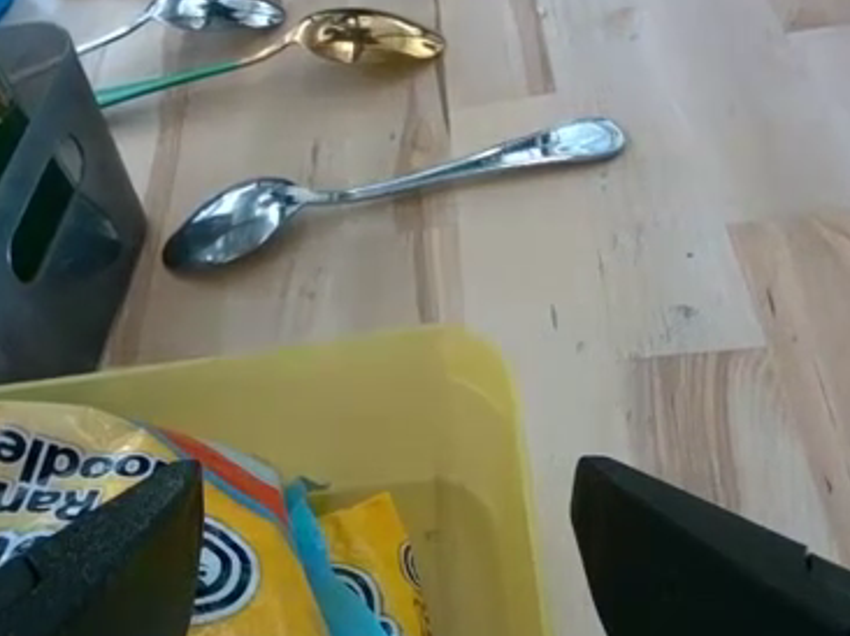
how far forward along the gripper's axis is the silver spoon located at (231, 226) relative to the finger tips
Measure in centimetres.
Around 19.4cm
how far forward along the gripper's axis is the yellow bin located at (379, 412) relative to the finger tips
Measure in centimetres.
Around 8.3cm
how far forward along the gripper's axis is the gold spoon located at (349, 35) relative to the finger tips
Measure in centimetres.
Around 26.5cm
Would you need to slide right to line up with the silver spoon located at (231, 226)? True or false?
False
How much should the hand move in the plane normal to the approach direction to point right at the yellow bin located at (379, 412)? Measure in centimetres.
0.4cm right; 2.5cm down
